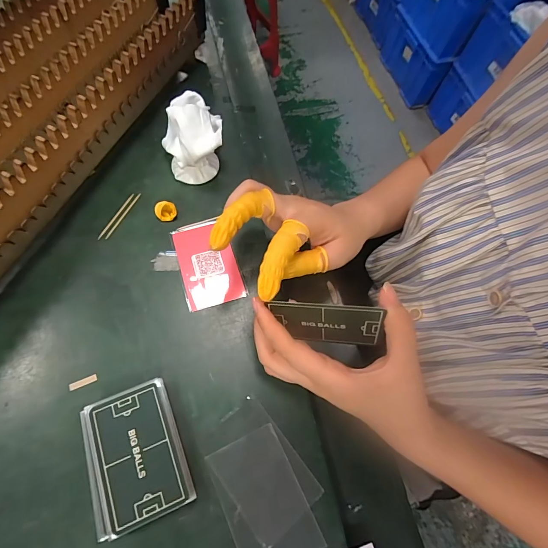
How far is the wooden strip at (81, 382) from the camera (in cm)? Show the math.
Edge pixels: (68, 388), (97, 376)
True size ≈ 2.6 cm
Size in pixels = √((97 - 68)² + (388 - 376)²) = 31 px
Focal length ≈ 320 px
Depth = focal length × true size / size in pixels = 320 × 2.6 / 31 = 26.8 cm
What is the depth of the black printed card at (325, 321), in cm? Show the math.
Edge pixels: (266, 305), (385, 312)
True size ≈ 9.0 cm
Size in pixels = √((385 - 266)² + (312 - 305)²) = 119 px
Depth = focal length × true size / size in pixels = 320 × 9.0 / 119 = 24.2 cm
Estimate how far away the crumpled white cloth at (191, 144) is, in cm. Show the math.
Edge pixels: (195, 92), (185, 184)
True size ≈ 9.9 cm
Size in pixels = √((195 - 185)² + (184 - 92)²) = 93 px
Depth = focal length × true size / size in pixels = 320 × 9.9 / 93 = 34.1 cm
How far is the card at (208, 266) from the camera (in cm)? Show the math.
Edge pixels: (193, 223), (218, 305)
True size ≈ 8.4 cm
Size in pixels = √((218 - 193)² + (305 - 223)²) = 86 px
Depth = focal length × true size / size in pixels = 320 × 8.4 / 86 = 31.3 cm
